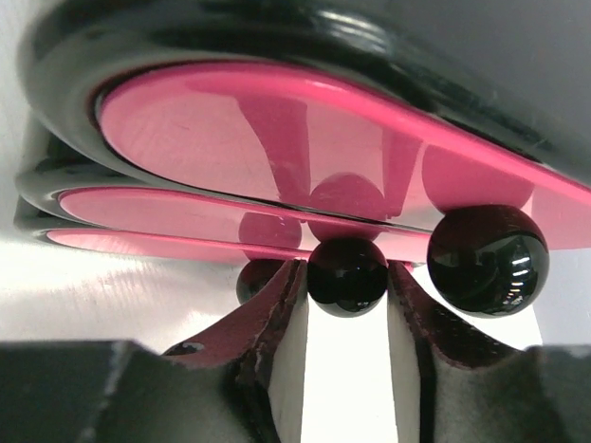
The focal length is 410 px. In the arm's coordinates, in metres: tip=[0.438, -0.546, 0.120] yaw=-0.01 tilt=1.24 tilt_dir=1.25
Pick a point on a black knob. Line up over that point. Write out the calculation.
Black knob: at (486, 253)
Spot straight below the gripper: (350, 270)
Gap right in the picture ≈ -0.004 m
Gap up in the picture ≈ -0.001 m
Picture right, in the arm's axes = (cos(yaw), sin(yaw)) = (cos(-0.01), sin(-0.01)) = (1.000, -0.010)
Picture up, in the arm's axes = (-sin(yaw), cos(yaw)) = (0.010, 1.000)
Move = gap right · picture right + gap up · picture up = -0.004 · (1.000, -0.010) + (-0.001) · (0.010, 1.000) = (-0.004, -0.001) m
Goal = tip + move = (0.438, -0.546) + (-0.004, -0.001) = (0.434, -0.547) m
Distance to move = √((-0.004)² + (-0.001)²) = 0.004 m
Lined up before the move (within 0.02 m)? 0.004 < 0.02, so yes
